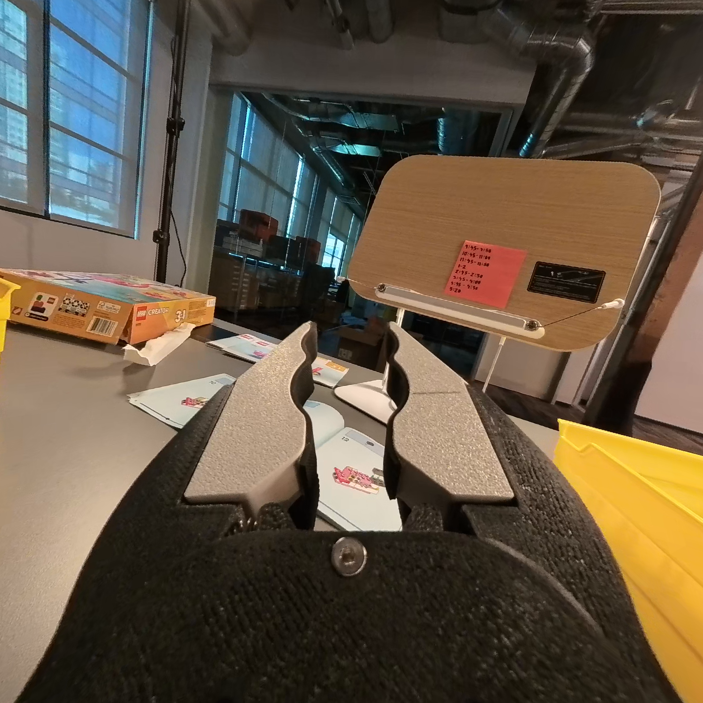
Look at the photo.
Query: camera to the point at (583, 583) distance pls
Measure in m. Return JSON.
Result: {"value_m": 0.05}
Query: The point at (689, 365): less than 2 metres from camera? Return JSON.
Result: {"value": false}
Query: Depth of the point at (14, 287) from the viewer (m)? Return JSON.
Result: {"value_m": 0.21}
Query: Need to know if the point at (252, 317) is further from the camera than the point at (106, 78). Return JSON.
Result: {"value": true}
Query: Range to the point at (66, 506) (m)? Return JSON.
Result: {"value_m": 0.17}
Query: Let me check the distance from the point at (572, 66) to the point at (689, 365). Measure in m. Return JSON.
Result: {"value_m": 3.74}
